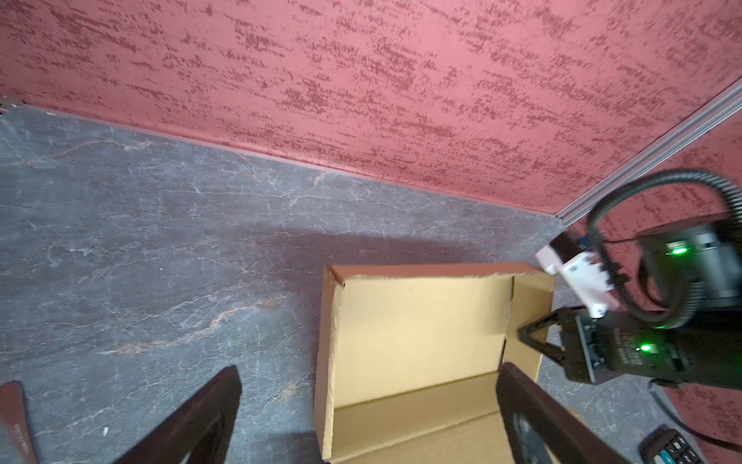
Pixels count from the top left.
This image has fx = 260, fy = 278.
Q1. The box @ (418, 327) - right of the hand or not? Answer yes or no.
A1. yes

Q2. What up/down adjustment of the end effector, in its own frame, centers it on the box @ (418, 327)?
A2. 15.5 centimetres down

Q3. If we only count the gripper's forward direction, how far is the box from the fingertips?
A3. 17.2 centimetres

